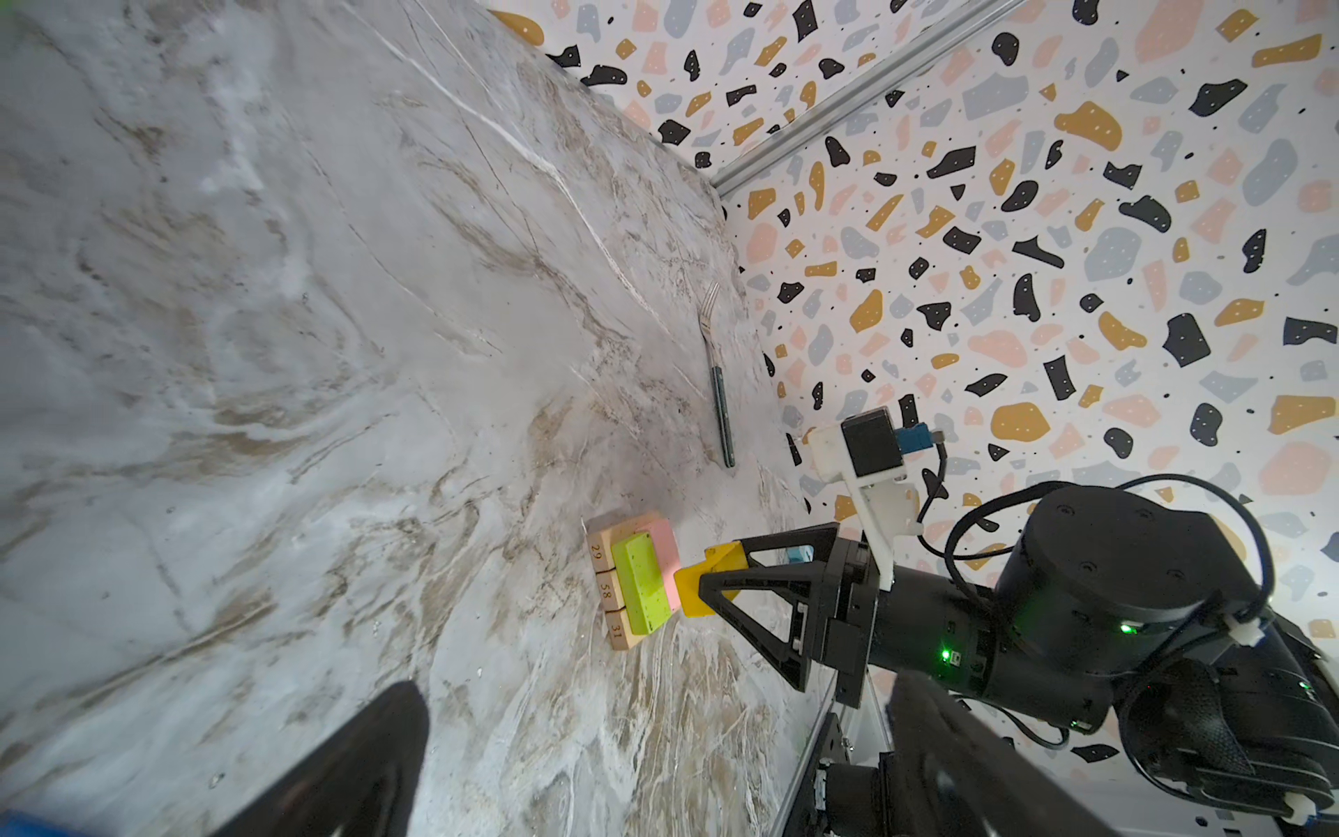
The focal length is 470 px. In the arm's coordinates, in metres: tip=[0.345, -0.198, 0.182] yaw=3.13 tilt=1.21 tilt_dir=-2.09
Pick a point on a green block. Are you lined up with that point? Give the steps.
Green block: at (634, 553)
Where the gripper would land, going straight down: (308, 714)
Offset right in the picture: about 0.162 m
Offset up in the picture: about 0.090 m
Picture right, in the arm's axes = (cos(yaw), sin(yaw)) = (cos(3.13), sin(3.13)) = (-1.000, 0.012)
Picture up, in the arm's axes = (-sin(yaw), cos(yaw)) = (-0.012, -1.000)
Move = offset right * picture right + offset up * picture up = 0.162 * (-1.000, 0.012) + 0.090 * (-0.012, -1.000) = (-0.163, -0.088) m
New position = tip + move = (0.345, -0.198) + (-0.163, -0.088) = (0.182, -0.286) m
Distance to move = sqrt((-0.163)^2 + (-0.088)^2) = 0.185 m
Lined up (within 0.02 m)? 0.185 >= 0.02, so no
